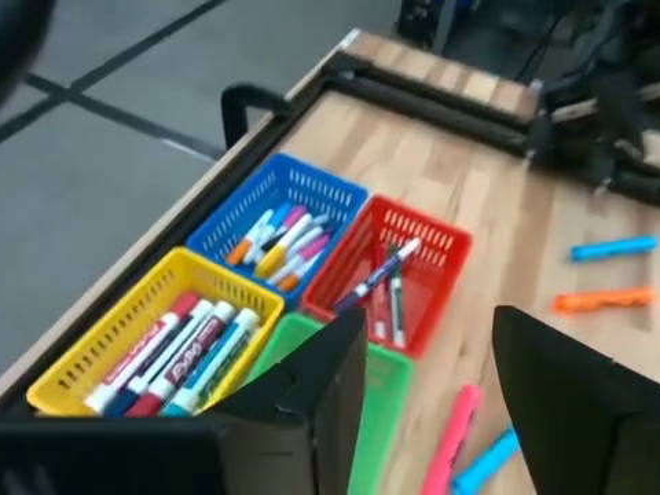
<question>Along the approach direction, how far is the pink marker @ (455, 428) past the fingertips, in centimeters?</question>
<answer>20.2 cm</answer>
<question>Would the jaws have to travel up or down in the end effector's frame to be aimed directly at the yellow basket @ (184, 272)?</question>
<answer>Down</answer>
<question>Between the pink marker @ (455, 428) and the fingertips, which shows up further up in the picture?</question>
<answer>The fingertips</answer>
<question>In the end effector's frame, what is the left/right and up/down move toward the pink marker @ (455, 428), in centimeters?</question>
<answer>Right 4.1 cm, then down 21.0 cm</answer>
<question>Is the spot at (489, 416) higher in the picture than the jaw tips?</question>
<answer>No</answer>
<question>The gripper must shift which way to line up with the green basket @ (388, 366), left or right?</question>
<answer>Left</answer>
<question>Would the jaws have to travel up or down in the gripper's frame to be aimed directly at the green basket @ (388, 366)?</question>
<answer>Down</answer>
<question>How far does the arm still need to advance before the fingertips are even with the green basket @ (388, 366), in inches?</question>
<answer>8.4 in</answer>
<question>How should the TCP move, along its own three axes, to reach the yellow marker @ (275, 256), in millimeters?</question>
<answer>Left 125 mm, then down 96 mm, then forward 306 mm</answer>
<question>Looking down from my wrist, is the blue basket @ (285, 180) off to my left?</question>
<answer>Yes</answer>
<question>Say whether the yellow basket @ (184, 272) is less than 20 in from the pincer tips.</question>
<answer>Yes</answer>
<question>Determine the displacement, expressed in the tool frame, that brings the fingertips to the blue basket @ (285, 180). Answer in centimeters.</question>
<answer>Left 13.2 cm, then down 4.0 cm, then forward 39.7 cm</answer>
